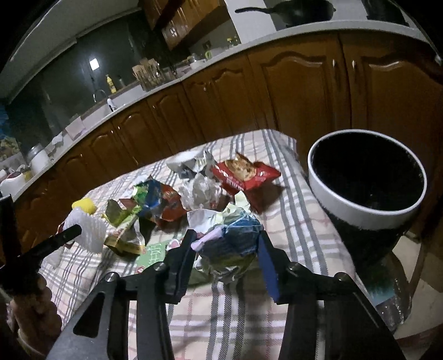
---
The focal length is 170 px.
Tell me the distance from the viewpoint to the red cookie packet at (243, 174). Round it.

23 centimeters

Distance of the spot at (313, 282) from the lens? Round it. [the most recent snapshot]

6 centimeters

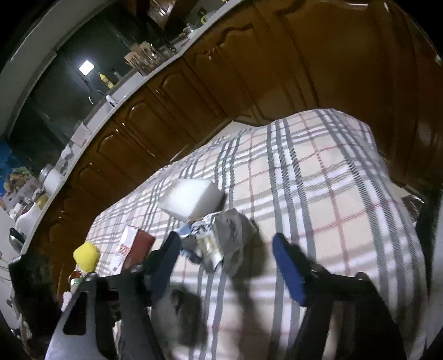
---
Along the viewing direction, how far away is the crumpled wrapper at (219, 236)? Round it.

11 centimeters

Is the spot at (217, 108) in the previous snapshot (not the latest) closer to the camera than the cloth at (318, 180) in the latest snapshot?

nope

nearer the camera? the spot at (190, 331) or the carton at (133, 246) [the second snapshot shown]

the spot at (190, 331)

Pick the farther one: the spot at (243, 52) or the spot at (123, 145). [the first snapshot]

the spot at (123, 145)

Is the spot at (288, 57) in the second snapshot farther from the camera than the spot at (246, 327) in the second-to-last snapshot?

yep

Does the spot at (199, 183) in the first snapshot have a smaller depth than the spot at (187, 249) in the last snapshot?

nope

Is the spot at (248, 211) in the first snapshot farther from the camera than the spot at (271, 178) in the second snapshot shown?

nope

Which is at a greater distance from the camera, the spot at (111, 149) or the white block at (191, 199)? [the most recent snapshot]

the spot at (111, 149)

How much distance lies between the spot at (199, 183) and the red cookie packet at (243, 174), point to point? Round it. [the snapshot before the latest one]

6 centimeters

